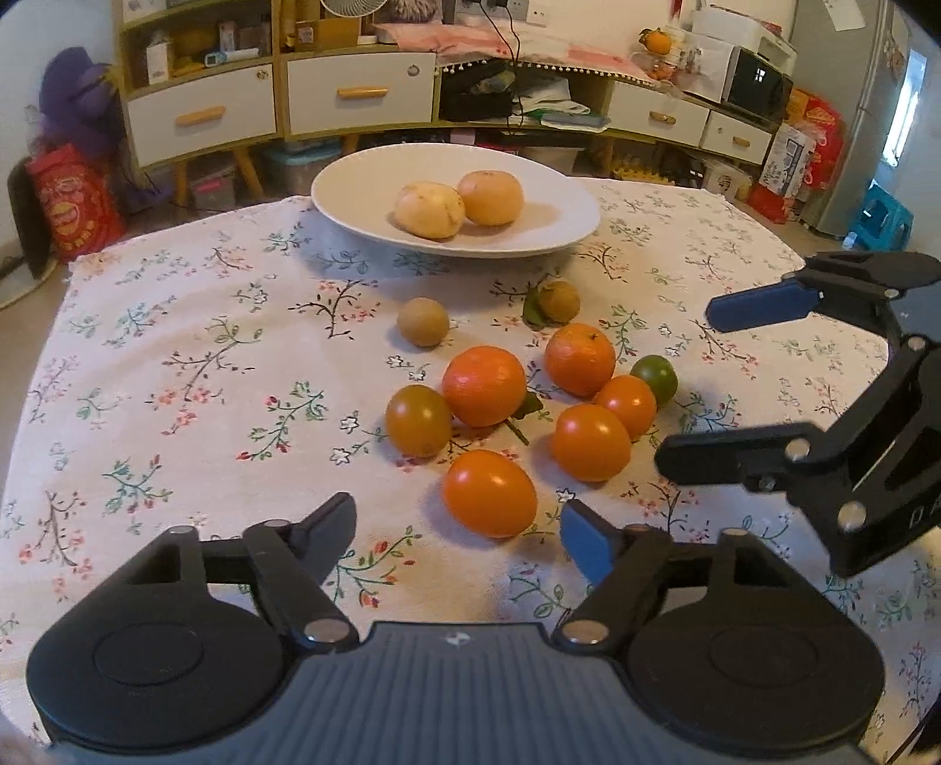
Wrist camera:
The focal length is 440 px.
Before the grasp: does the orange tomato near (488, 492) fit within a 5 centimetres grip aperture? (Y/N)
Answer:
Y
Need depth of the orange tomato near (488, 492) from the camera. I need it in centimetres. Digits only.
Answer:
15
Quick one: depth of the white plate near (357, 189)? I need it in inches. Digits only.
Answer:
12
